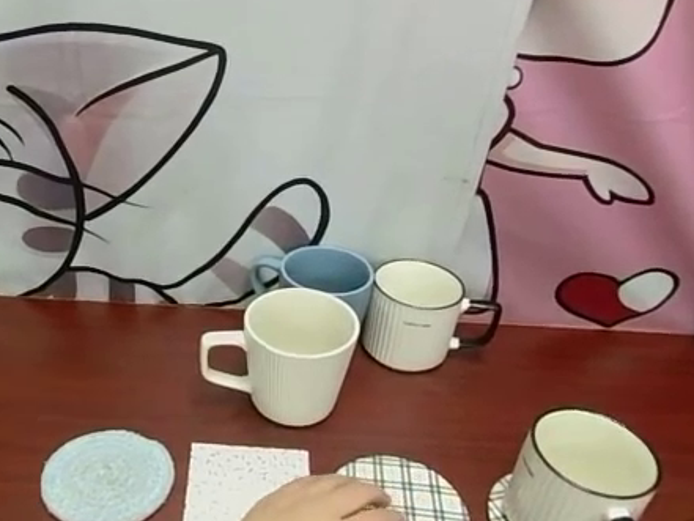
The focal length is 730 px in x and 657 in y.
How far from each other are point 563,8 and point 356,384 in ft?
1.36

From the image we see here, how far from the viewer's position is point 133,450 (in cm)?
61.5

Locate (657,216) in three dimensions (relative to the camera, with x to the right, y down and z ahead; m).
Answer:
(0.296, -0.050, 0.794)

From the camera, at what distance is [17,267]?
74.7 centimetres

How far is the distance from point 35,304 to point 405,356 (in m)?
0.41

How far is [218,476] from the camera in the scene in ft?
2.01

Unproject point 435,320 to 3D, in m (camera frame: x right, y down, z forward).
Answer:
(0.080, 0.062, 0.733)

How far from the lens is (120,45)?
612 mm

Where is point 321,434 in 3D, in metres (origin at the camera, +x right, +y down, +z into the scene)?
(-0.025, 0.172, 0.680)

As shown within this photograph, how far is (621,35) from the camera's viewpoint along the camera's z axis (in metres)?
0.67

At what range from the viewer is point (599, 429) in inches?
23.07

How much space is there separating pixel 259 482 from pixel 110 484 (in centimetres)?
12.1

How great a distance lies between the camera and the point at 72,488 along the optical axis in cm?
57.5

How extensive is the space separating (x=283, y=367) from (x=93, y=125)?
303 millimetres

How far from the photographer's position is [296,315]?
0.64 m

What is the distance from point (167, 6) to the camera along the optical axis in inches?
23.49
